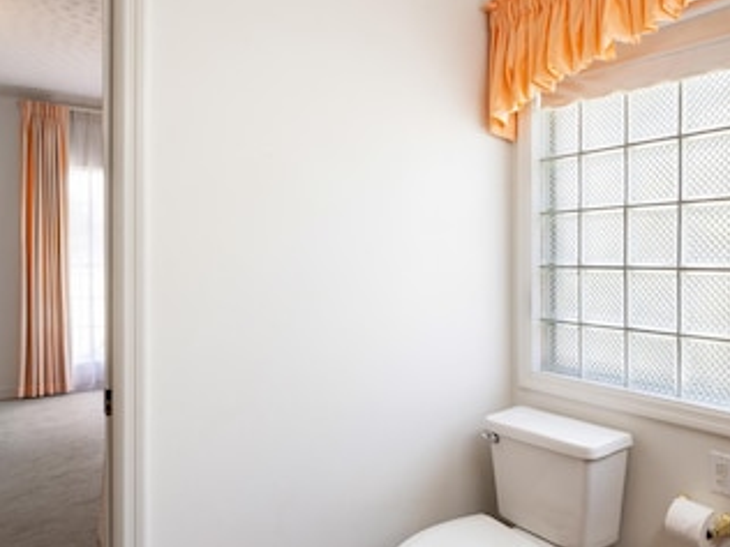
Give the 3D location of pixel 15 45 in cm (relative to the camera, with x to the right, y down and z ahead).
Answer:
(-206, -141, 416)

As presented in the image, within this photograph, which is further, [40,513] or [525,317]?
[40,513]

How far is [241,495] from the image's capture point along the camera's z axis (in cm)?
179

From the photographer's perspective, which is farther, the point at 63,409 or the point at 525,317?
the point at 63,409

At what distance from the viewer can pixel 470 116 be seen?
6.92ft

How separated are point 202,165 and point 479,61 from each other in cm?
104

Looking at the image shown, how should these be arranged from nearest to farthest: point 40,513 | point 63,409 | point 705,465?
1. point 705,465
2. point 40,513
3. point 63,409

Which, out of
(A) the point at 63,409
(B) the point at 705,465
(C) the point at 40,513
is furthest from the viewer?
(A) the point at 63,409

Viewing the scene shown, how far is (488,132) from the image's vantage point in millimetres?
2144

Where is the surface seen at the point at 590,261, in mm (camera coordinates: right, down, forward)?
(775, -41, 1956)

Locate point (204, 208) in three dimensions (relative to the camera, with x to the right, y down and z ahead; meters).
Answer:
(-0.40, -0.17, 1.72)

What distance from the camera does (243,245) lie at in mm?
1769

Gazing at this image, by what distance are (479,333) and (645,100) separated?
97 cm

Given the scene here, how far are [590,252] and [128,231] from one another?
1.37 meters

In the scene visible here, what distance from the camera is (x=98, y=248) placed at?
18.9ft

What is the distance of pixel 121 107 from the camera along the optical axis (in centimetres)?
162

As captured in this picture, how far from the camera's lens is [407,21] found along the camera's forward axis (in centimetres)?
198

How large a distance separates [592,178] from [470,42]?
65 cm

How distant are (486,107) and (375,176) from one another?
527 mm

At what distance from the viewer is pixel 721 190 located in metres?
1.53

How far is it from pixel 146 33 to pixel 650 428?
1732 mm

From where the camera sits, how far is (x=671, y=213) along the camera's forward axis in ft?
5.47

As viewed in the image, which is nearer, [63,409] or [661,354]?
[661,354]
